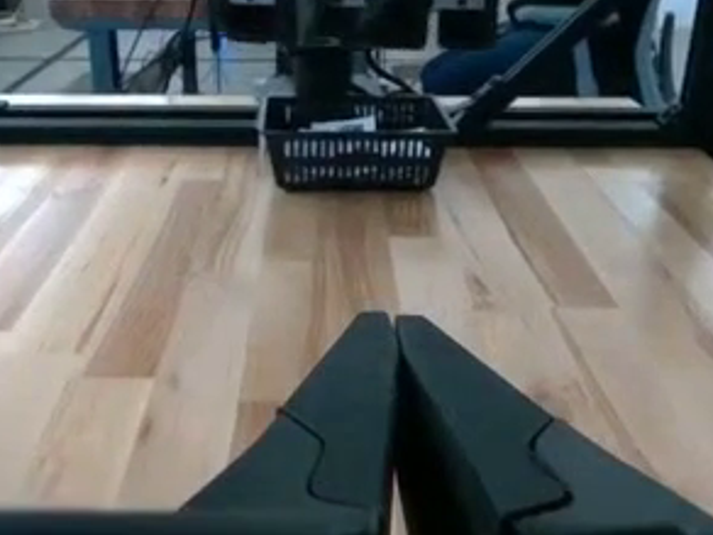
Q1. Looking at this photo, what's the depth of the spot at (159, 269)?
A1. Its depth is about 53 cm.

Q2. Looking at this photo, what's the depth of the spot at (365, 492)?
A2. Its depth is about 6 cm.

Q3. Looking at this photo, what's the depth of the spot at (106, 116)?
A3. Its depth is about 83 cm.

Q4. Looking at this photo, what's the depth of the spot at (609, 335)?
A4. Its depth is about 47 cm.

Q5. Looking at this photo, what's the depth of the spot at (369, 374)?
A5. Its depth is about 9 cm.

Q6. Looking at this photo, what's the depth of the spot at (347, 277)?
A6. Its depth is about 53 cm.

